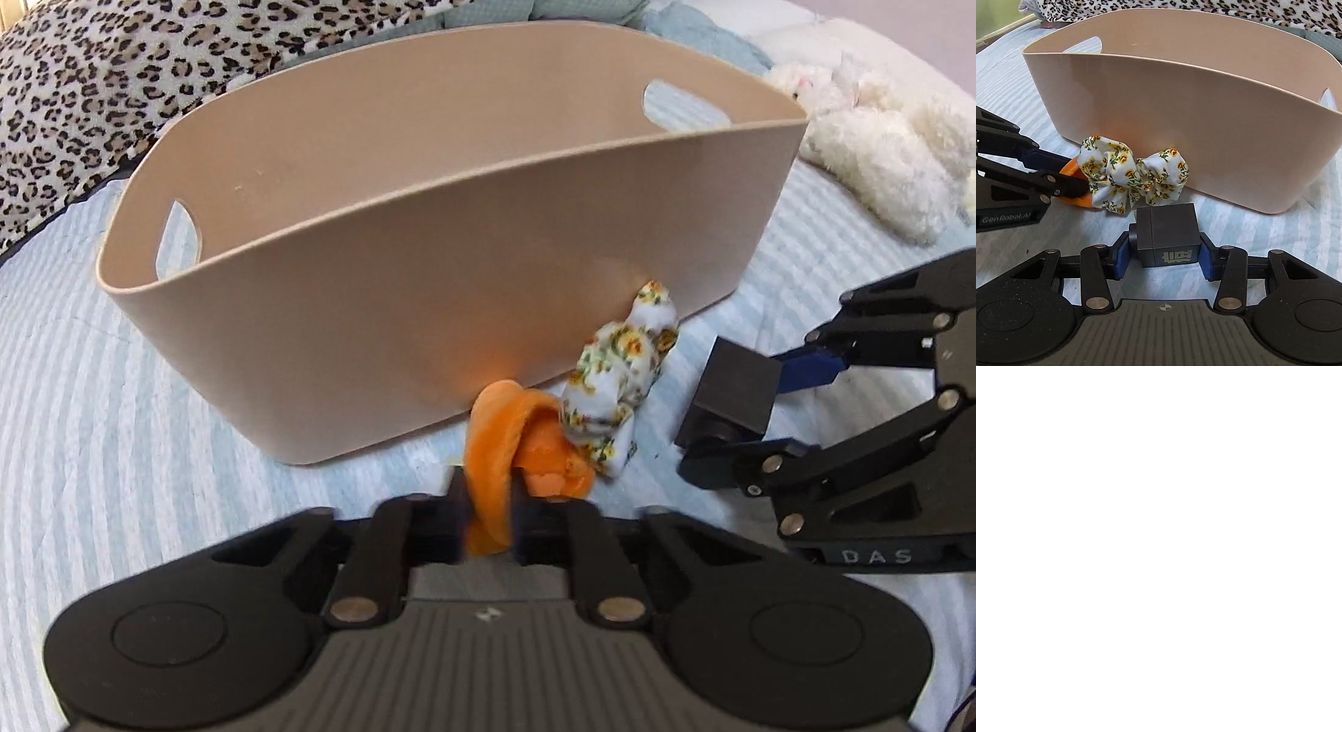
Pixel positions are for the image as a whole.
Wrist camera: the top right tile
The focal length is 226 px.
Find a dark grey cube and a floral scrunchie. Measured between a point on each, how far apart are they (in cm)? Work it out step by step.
Dark grey cube: pixel (1166, 234), depth ≈ 12.1 cm
Floral scrunchie: pixel (1133, 176), depth ≈ 14.4 cm
Gap across the image ≈ 3.8 cm
Depth gap = 14.4 − 12.1 = 2.3 cm
Total distance = √(gap across the image² + depth gap²) = √(3.8² + 2.3²) = 4.4 cm
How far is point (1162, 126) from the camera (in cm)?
14.1
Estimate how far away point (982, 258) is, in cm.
14.9
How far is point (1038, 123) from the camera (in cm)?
25.2
